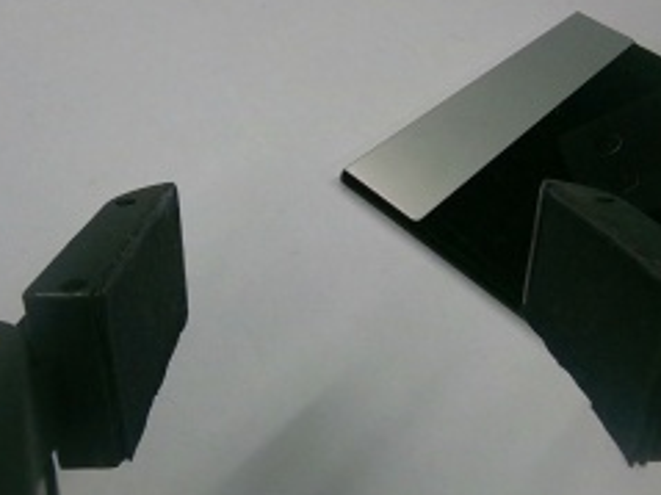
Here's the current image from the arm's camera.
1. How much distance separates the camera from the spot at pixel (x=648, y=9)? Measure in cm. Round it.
30 cm.
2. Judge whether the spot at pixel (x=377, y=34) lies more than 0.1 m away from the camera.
Yes.
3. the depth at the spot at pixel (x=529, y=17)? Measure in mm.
273 mm.
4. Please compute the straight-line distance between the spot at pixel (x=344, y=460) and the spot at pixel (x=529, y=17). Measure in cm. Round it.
22 cm.
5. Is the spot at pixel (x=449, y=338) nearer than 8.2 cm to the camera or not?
No.
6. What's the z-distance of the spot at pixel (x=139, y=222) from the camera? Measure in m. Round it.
0.09 m.
